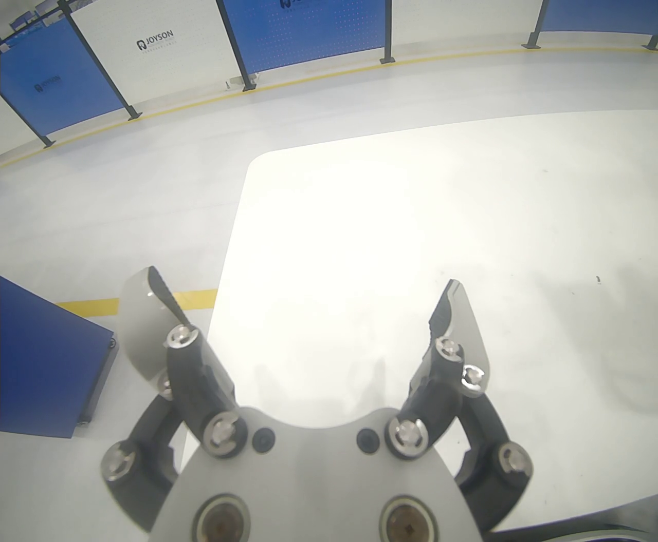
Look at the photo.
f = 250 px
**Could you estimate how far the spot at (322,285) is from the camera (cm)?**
32.7 centimeters, roughly.

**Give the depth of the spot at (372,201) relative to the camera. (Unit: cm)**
40.1 centimeters, roughly.

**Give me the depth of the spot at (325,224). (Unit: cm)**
38.8 centimeters.

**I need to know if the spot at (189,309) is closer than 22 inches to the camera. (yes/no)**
No

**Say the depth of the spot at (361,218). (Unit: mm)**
Depth: 382 millimeters.

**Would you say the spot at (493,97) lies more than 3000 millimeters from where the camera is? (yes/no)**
No

